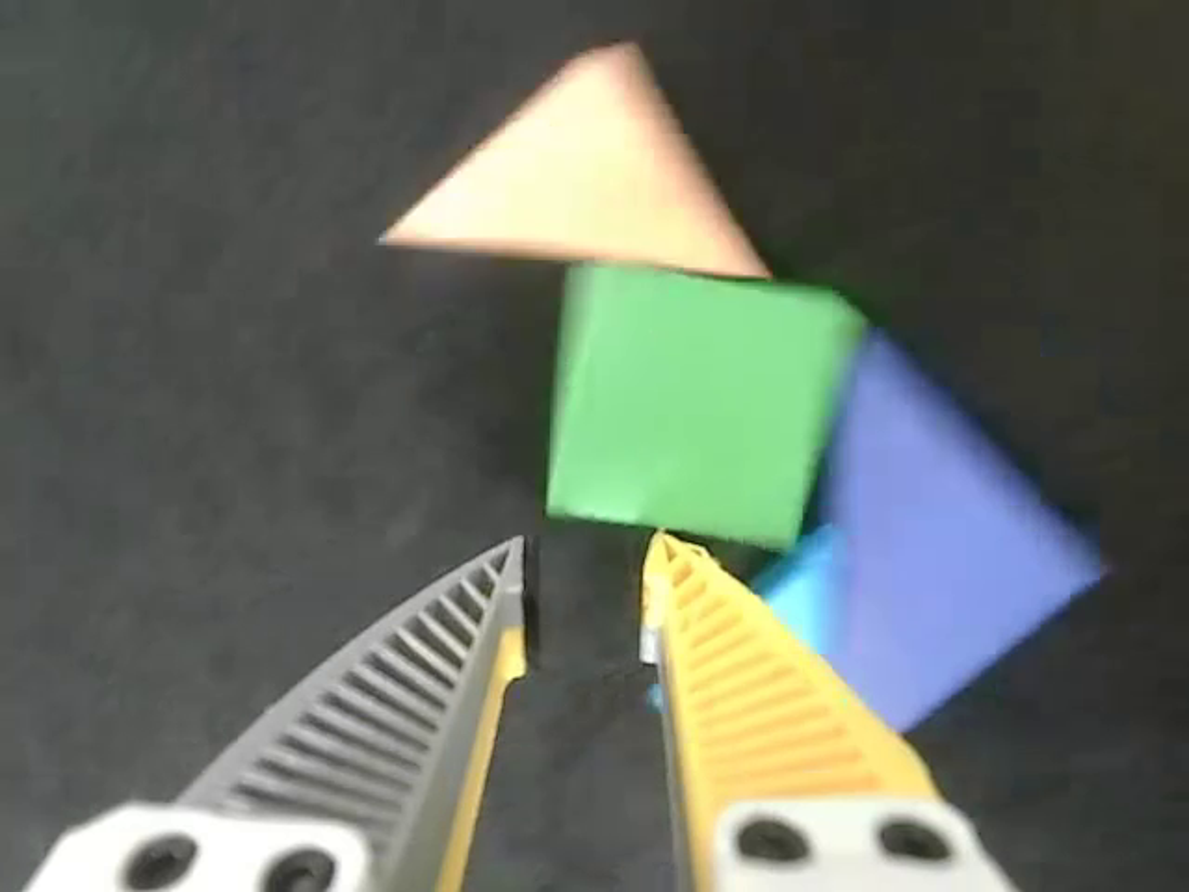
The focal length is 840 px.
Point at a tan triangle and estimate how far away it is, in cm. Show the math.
Location: (584, 175)
Endpoints: (574, 258), (592, 51)
Apparent span = sqrt((592 - 574)^2 + (258 - 51)^2) = 208 px
Real span: about 2.6 cm
Depth = focal length * real span / apparent span = 840 * 2.6 / 208 = 10.5 cm
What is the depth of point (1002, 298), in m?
0.11
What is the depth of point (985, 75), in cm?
10.3
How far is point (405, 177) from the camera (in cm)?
11.4
